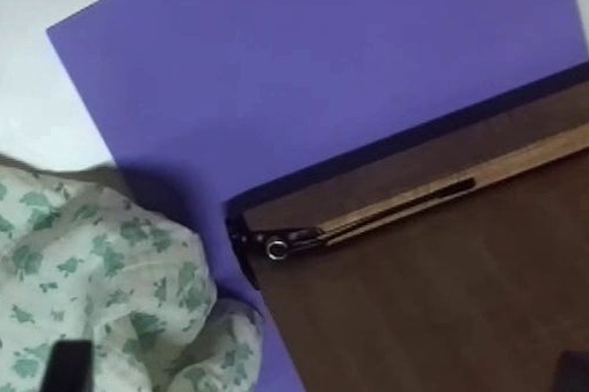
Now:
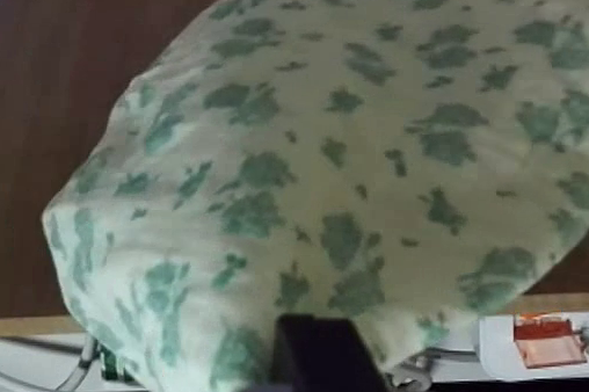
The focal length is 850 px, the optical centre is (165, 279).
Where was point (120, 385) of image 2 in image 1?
out of view
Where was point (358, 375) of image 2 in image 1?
on the gripper
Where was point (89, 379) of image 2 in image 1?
out of view
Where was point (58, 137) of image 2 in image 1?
out of view
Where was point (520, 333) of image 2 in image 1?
out of view
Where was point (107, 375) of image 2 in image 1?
out of view
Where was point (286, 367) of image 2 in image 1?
on the gripper
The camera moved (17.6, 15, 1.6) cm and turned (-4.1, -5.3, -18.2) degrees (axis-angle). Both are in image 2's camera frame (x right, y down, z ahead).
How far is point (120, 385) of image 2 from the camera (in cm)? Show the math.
Match in image 1: out of view, so can't triangulate
Depth by eye ~ 60.2 cm
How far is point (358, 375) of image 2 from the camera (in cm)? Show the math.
Match in image 1: it moves with the camera, so can't triangulate
Depth by eye ~ 14.2 cm
